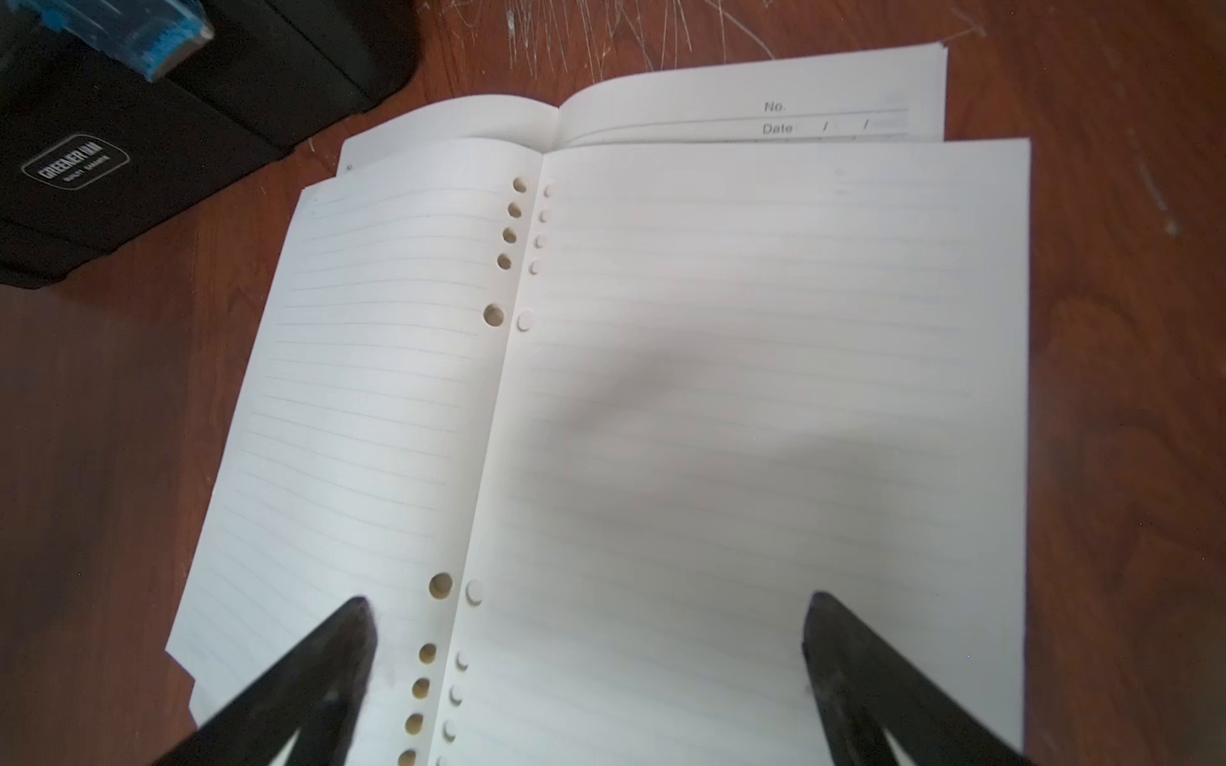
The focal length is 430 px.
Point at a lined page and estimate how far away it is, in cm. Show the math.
Position in the image: (760, 435)
Edges: (490, 449), (1024, 455)
Apparent size = √((1024 - 490)² + (455 - 449)²) = 534 px
Real size ≈ 15.6 cm
Distance from the camera = focal length · real size / apparent size = 430 · 15.6 / 534 = 12.6 cm
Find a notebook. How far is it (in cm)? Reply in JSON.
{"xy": [640, 387], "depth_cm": 14.3}
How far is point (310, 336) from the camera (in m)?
0.199
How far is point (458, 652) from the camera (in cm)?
14.7
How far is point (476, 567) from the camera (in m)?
0.150
